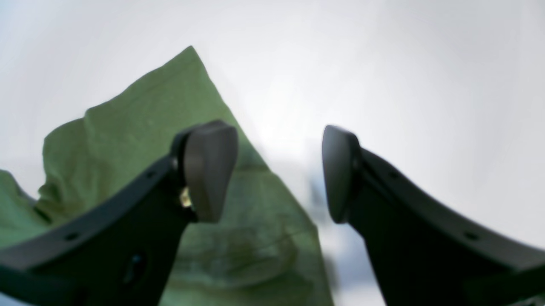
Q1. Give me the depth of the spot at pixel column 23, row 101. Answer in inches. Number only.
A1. 10

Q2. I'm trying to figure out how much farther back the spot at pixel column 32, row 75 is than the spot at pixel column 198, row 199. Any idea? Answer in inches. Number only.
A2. 7

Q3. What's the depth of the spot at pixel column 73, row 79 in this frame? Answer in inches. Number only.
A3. 10

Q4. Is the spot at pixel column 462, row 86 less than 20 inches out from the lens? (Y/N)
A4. Y.

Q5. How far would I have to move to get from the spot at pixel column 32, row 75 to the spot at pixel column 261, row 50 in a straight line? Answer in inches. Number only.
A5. 11

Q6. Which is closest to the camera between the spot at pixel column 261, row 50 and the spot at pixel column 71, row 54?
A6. spot at pixel column 261, row 50

